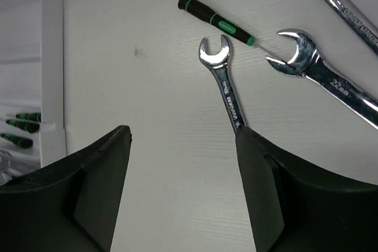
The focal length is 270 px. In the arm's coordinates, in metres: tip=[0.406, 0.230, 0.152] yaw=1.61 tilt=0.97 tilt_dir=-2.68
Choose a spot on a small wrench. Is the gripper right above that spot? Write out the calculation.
Small wrench: at (223, 81)
Spot straight below the gripper: (258, 113)
Gap right in the picture: about -0.036 m
Gap up in the picture: about 0.033 m
Picture right, in the arm's axes = (cos(yaw), sin(yaw)) = (cos(1.61), sin(1.61)) = (-0.039, 0.999)
Picture up, in the arm's axes = (-sin(yaw), cos(yaw)) = (-0.999, -0.039)
Move = gap right * picture right + gap up * picture up = -0.036 * (-0.039, 0.999) + 0.033 * (-0.999, -0.039) = (-0.032, -0.037) m
Goal = tip + move = (0.406, 0.230) + (-0.032, -0.037) = (0.374, 0.193) m
Length of the move = sqrt((-0.032)^2 + (-0.037)^2) = 0.049 m
Lined up (within 0.02 m)? 0.049 >= 0.02, so no
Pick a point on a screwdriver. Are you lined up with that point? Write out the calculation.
Screwdriver: at (215, 20)
Spot straight below the gripper: (258, 113)
Gap right in the picture: about -0.040 m
Gap up in the picture: about 0.098 m
Picture right, in the arm's axes = (cos(yaw), sin(yaw)) = (cos(1.61), sin(1.61)) = (-0.039, 0.999)
Picture up, in the arm's axes = (-sin(yaw), cos(yaw)) = (-0.999, -0.039)
Move = gap right * picture right + gap up * picture up = -0.040 * (-0.039, 0.999) + 0.098 * (-0.999, -0.039) = (-0.096, -0.044) m
Goal = tip + move = (0.406, 0.230) + (-0.096, -0.044) = (0.310, 0.186) m
Length of the move = sqrt((-0.096)^2 + (-0.044)^2) = 0.106 m
Lined up (within 0.02 m)? 0.106 >= 0.02, so no
